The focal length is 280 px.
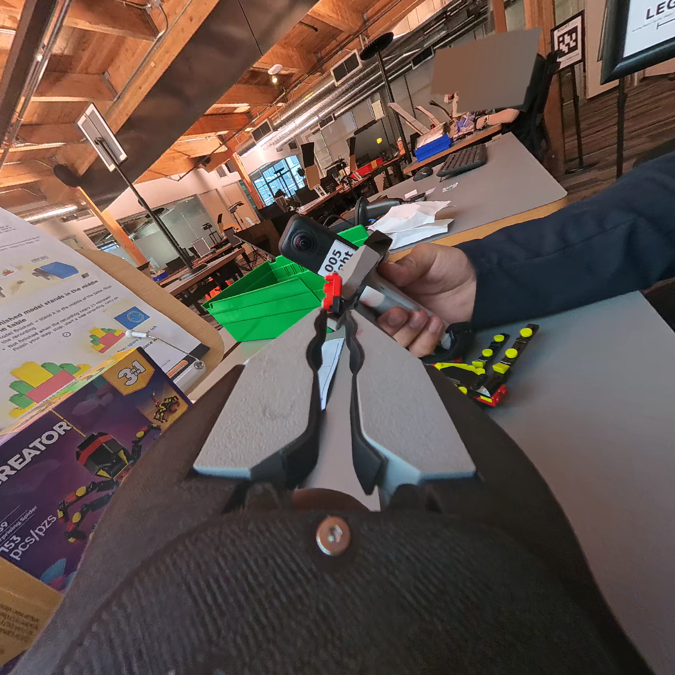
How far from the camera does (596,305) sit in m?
0.254

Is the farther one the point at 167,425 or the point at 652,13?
the point at 652,13

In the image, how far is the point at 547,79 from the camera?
2.224 m

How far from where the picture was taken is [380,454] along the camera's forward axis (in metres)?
0.068

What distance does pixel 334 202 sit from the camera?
12.628ft

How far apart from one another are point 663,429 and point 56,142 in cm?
703.3

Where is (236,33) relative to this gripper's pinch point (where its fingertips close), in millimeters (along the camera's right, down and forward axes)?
(-1148, -3450, 3076)

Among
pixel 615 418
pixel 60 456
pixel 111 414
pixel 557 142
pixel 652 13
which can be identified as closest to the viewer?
pixel 615 418

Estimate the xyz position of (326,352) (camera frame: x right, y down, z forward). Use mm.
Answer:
(-15, 21, 390)

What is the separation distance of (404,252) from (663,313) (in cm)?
34.8

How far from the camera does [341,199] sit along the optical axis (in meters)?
4.018

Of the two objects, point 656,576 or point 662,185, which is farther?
point 662,185

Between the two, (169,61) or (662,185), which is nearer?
(662,185)

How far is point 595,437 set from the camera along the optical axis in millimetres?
167

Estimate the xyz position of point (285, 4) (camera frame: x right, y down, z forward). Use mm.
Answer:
(-535, -3463, 2944)

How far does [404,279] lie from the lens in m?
0.227

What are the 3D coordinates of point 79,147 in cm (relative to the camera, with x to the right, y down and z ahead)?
(-450.6, -331.9, 495.6)

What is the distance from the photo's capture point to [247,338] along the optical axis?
0.574m

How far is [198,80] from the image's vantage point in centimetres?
365.8

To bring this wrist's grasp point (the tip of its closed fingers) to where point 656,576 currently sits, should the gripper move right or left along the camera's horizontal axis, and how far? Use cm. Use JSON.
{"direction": "right", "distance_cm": 13.1}

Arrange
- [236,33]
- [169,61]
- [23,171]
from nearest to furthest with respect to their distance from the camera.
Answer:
[236,33], [169,61], [23,171]

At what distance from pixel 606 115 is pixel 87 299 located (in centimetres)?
605.9

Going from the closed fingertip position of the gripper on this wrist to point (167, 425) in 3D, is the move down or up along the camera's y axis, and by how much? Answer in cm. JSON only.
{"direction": "down", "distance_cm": 9.8}

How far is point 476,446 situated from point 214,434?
0.214 feet

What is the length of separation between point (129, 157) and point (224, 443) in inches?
260.68

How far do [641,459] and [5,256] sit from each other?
0.590 meters

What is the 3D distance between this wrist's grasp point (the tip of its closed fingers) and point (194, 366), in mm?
276
